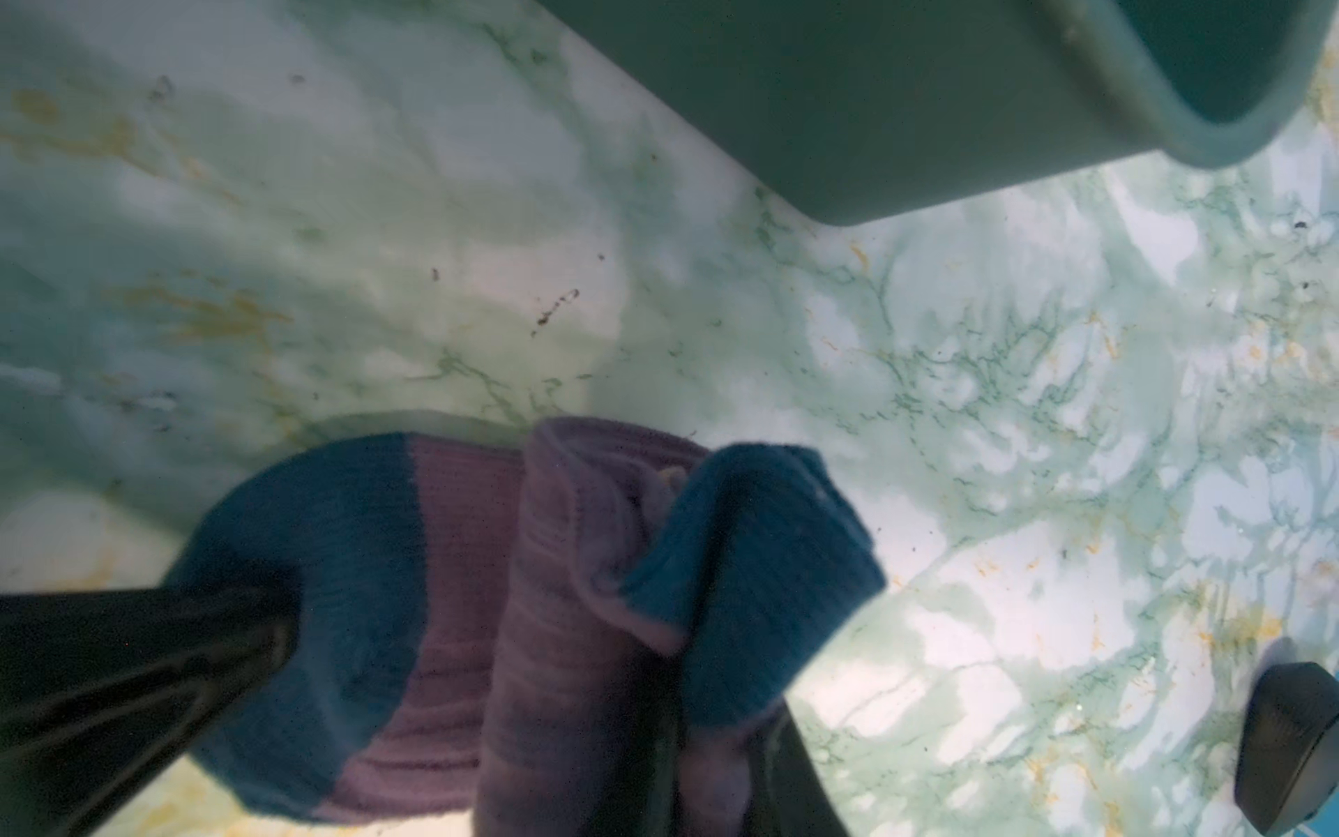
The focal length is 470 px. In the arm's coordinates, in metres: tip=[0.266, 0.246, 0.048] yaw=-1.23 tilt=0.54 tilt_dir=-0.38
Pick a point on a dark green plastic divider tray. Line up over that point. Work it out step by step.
Dark green plastic divider tray: pixel (881, 106)
Going straight down, the gripper lands at: (651, 595)
Offset right in the image ≈ 0.026 m
Offset up in the image ≈ 0.100 m
Image right, in the arm's axes = (cos(yaw), sin(yaw)) = (cos(-1.23), sin(-1.23)) = (0.334, -0.942)
Image up, in the arm's axes = (-sin(yaw), cos(yaw)) = (0.942, 0.334)
Move = offset right × image right + offset up × image up = 0.026 × (0.334, -0.942) + 0.100 × (0.942, 0.334) = (0.103, 0.009) m
Goal = tip + move = (0.266, 0.246) + (0.103, 0.009) = (0.369, 0.255) m
Length of the move = √(0.103² + 0.009²) = 0.103 m
Lined up before moving (within 0.02 m)? 0.103 ≥ 0.02, so no
